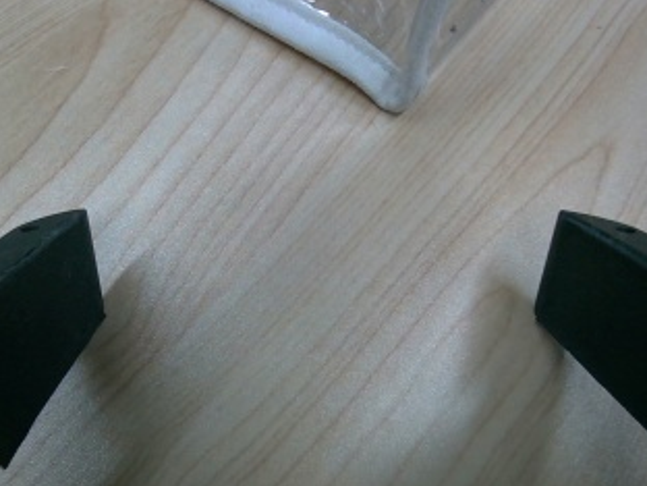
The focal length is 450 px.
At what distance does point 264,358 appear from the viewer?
9.3 centimetres

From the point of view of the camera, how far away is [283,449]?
8.7 cm

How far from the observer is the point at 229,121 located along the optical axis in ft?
0.37

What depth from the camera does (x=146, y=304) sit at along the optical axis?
0.09m

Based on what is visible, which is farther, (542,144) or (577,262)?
(542,144)

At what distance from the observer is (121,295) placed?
0.310 feet

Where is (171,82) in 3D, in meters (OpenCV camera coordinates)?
(-0.040, -0.042, 0.116)

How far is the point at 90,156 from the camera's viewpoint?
106 mm

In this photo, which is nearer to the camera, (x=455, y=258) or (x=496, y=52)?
(x=455, y=258)

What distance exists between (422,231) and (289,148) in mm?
38

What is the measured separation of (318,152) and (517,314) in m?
0.06

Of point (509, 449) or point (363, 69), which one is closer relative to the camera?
point (509, 449)

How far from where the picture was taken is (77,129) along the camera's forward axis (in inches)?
4.26

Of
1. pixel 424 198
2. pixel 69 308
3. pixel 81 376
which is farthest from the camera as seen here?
pixel 424 198

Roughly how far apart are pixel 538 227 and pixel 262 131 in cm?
7.0

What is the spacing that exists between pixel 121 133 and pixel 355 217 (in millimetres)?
62

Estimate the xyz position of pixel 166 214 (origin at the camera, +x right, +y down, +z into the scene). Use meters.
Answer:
(-0.036, -0.007, 0.102)

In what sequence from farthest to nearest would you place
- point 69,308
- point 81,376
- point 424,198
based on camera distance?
1. point 424,198
2. point 81,376
3. point 69,308

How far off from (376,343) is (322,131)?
0.176 ft

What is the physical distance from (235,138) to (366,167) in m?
0.03

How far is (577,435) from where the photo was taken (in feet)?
0.31

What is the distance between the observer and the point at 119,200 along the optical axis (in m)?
0.10

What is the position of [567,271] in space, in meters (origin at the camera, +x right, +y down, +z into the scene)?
(0.041, 0.005, 0.079)
